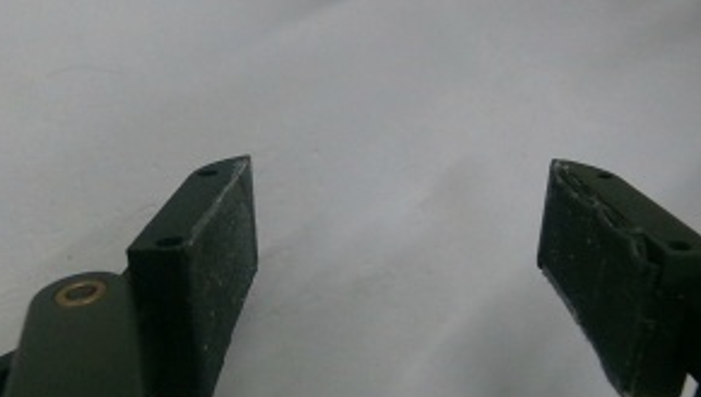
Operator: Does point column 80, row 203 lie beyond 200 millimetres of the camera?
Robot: Nope.
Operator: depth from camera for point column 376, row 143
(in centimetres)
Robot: 14.0 centimetres.
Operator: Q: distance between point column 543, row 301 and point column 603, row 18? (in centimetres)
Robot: 10.7 centimetres.
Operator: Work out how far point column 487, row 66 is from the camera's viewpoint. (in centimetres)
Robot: 15.7 centimetres.
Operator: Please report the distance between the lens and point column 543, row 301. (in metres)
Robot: 0.122 metres.
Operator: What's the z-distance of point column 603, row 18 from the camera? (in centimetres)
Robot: 17.4 centimetres.
